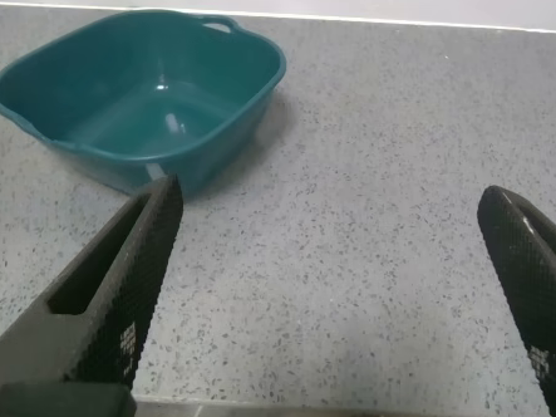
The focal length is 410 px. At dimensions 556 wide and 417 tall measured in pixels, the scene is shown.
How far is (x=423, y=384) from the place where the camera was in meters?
0.247

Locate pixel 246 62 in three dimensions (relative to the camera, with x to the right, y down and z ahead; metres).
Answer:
(-0.031, -0.146, 0.410)

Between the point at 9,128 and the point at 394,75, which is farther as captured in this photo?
the point at 394,75

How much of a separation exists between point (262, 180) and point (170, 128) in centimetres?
12.6

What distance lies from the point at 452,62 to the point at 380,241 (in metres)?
0.332

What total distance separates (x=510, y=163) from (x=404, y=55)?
227mm

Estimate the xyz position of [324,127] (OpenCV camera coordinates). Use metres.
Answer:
(0.050, -0.086, 0.432)

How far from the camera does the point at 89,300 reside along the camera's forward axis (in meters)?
0.087

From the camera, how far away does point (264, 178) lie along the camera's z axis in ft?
1.248

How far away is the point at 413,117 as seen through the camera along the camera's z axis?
443 millimetres

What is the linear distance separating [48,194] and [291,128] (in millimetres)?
239

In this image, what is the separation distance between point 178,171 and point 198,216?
0.053 m

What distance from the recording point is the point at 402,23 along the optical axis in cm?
60.4

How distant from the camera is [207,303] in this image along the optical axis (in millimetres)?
291

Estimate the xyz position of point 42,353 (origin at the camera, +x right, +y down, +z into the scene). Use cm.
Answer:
(-3.9, 2.4, 6.9)

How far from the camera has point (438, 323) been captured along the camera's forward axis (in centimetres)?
27.7

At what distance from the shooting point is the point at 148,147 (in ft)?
1.363

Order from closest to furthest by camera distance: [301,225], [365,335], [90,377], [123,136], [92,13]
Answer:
1. [90,377]
2. [365,335]
3. [301,225]
4. [123,136]
5. [92,13]

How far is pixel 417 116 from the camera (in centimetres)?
44.5

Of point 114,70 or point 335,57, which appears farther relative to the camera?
point 335,57

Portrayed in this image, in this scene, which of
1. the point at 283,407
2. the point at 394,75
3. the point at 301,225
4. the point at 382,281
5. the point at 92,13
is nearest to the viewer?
the point at 283,407

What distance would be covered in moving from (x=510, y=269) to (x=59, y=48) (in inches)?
16.61

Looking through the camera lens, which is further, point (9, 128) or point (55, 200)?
point (9, 128)
